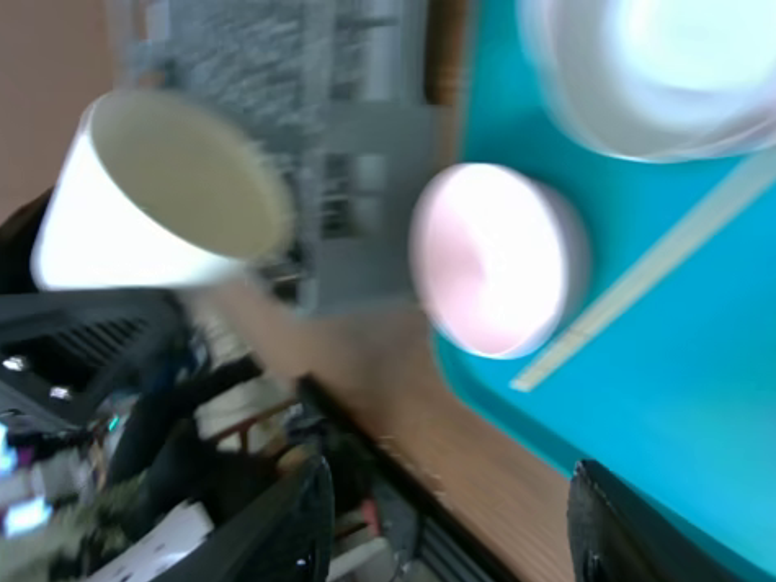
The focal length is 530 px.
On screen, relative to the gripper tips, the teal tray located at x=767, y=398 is higher.
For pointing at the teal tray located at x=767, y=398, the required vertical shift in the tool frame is down.
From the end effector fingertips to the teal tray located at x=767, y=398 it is 9.0 in.
